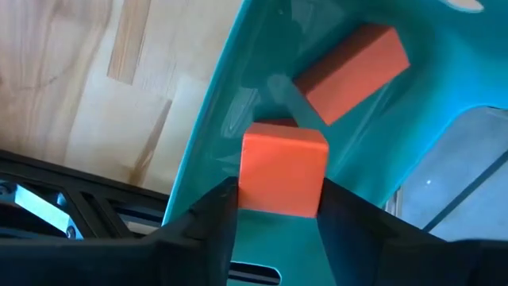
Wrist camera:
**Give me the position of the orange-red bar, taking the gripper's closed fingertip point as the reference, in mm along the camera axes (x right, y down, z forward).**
(47, -63, 40)

